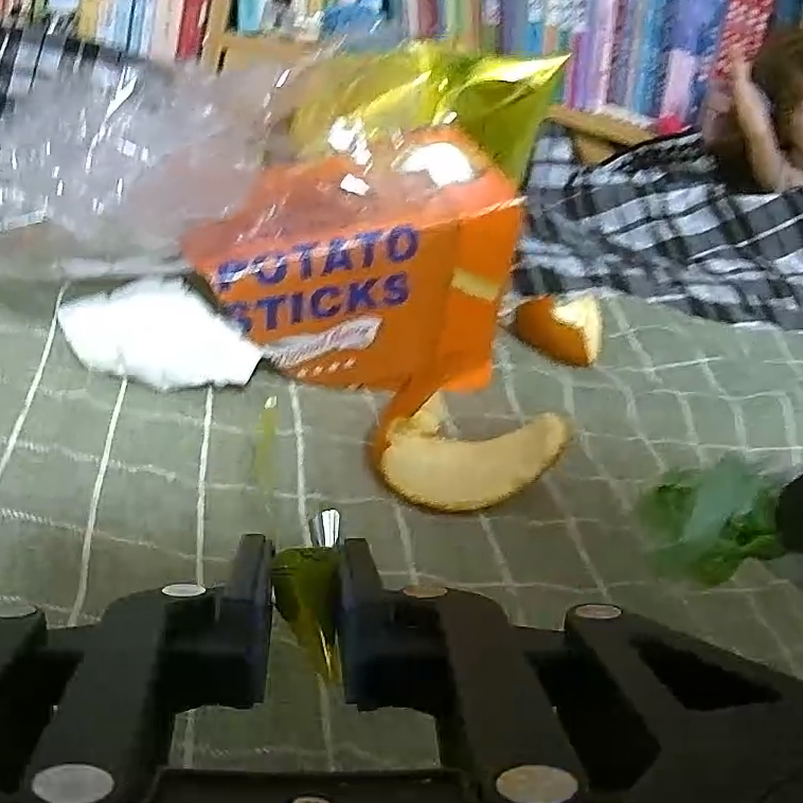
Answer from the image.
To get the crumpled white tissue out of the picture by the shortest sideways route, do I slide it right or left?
left
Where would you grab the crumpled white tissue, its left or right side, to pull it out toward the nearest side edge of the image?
left
